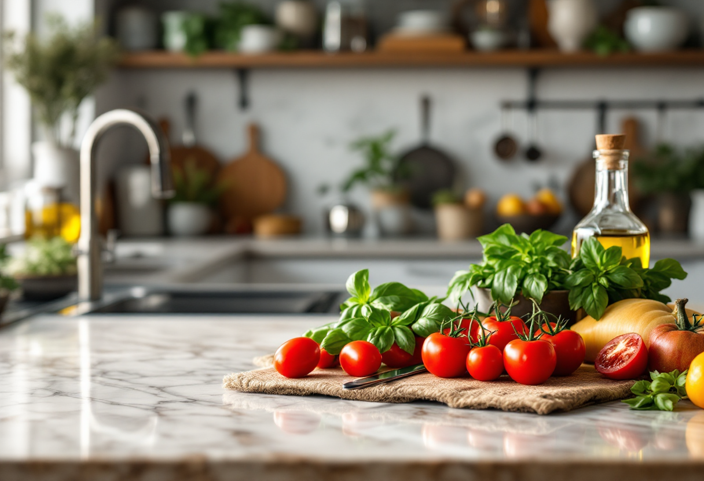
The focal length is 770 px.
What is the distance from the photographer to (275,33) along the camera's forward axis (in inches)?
129

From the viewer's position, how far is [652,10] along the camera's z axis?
125 inches

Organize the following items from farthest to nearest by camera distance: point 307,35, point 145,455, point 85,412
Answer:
1. point 307,35
2. point 85,412
3. point 145,455

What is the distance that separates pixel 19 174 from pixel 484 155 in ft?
6.50

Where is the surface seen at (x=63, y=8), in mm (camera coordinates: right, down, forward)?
(-1147, -921, 3072)

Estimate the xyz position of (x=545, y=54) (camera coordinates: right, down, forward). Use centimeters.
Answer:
(80, -78, 321)

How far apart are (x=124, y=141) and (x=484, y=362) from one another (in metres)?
3.07

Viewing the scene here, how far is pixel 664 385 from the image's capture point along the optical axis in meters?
0.78

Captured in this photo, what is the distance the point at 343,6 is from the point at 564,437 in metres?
3.04

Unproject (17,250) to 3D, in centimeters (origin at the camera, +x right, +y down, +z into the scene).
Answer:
(-104, 3, 241)

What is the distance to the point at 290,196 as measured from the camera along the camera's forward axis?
143 inches

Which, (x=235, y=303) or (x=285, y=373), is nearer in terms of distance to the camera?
(x=285, y=373)

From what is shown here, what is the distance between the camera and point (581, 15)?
3229 mm

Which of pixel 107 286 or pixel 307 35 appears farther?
pixel 307 35

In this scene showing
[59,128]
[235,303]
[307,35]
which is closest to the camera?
[235,303]

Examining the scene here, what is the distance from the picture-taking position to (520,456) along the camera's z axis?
619 millimetres

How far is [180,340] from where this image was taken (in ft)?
3.96

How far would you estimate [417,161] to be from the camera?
3.55 meters

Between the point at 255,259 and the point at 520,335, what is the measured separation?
226 cm

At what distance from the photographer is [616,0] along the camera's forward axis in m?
3.49

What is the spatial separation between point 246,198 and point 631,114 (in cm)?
180

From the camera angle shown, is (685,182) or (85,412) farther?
(685,182)

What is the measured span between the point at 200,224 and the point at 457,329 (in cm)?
265
